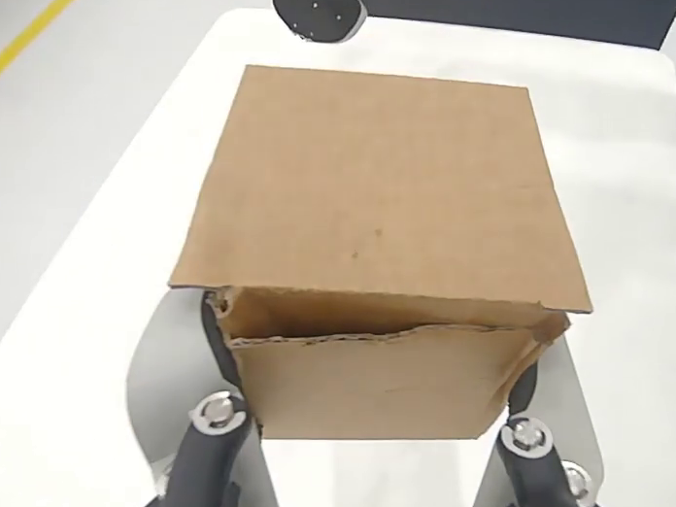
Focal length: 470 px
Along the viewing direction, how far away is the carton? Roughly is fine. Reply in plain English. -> The scene depth at the carton is 9 centimeters.
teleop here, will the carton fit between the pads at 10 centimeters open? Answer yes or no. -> Yes
